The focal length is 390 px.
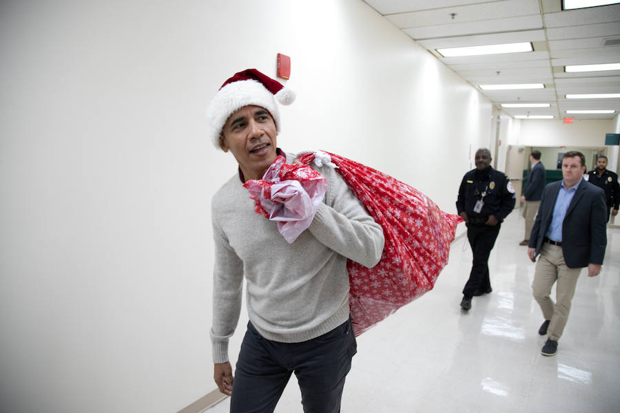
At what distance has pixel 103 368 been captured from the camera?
5.83 ft

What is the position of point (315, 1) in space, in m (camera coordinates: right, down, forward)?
(0.04, -1.52, 2.90)

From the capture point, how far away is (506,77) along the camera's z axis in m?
7.05

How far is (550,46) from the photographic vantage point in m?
5.01

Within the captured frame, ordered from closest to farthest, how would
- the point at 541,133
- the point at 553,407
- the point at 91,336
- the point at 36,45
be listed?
the point at 36,45, the point at 91,336, the point at 553,407, the point at 541,133

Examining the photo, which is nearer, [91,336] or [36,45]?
[36,45]

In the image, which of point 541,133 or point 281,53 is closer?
point 281,53

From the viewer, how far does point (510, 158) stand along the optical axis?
12.5 metres

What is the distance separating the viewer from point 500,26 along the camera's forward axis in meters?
4.36

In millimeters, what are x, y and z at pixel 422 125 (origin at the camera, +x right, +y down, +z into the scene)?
(1582, -1137, 5496)

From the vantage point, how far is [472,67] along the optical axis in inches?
254

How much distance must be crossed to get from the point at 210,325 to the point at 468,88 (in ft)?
23.9

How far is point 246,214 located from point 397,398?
1.84 m

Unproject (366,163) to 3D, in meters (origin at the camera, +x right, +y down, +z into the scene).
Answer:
(0.58, -0.44, 4.01)

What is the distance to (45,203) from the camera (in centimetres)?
154

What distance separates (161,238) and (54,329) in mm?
592

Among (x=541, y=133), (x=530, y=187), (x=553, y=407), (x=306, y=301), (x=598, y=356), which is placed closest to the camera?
(x=306, y=301)

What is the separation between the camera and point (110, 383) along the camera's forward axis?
1.81m

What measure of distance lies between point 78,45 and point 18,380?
1350mm

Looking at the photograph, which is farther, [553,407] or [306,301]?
[553,407]

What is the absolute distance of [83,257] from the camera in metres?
1.66

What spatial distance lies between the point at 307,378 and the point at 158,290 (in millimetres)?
1088

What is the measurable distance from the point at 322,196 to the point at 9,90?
4.14ft
